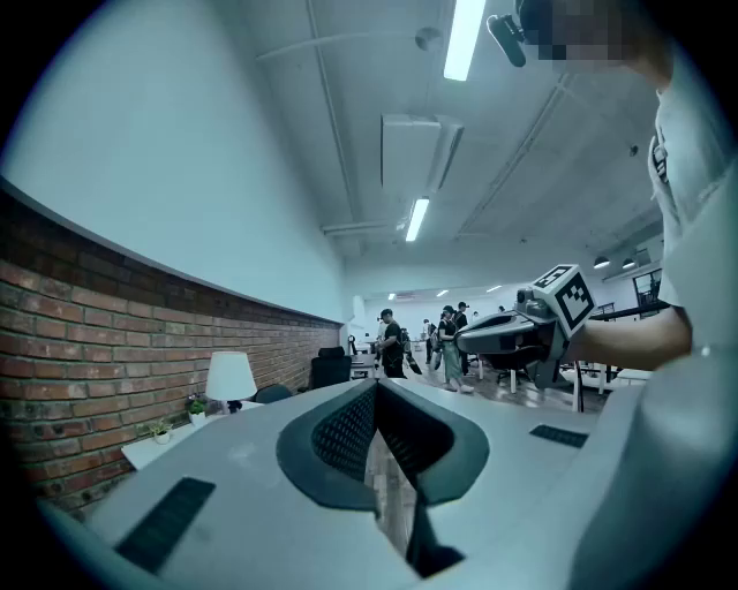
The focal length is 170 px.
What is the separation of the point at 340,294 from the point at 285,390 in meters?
2.379

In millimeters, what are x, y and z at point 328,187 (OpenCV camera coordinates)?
(-583, -1466, 2122)

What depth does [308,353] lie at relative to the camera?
2.070 metres

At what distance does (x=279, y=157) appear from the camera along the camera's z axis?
3.992 ft

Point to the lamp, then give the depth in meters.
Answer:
(228, 377), 0.518 meters

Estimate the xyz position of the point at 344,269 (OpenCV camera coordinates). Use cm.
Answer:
(-61.3, -58.5, 395.3)

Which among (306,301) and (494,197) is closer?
(306,301)

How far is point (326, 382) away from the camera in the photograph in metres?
1.893

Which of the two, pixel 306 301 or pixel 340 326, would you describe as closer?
pixel 306 301

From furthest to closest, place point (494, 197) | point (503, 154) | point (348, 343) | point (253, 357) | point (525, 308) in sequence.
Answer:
point (348, 343) > point (494, 197) > point (503, 154) > point (253, 357) > point (525, 308)

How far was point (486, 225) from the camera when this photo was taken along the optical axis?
3.330 m

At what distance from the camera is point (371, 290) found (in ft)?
12.543

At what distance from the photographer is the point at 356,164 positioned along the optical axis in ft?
6.349

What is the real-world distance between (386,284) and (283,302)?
8.922 feet

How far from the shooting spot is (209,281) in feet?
2.124

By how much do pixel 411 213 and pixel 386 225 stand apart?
42.5 cm

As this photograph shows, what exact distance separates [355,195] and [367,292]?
2022 mm

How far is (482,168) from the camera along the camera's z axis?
195.5 cm
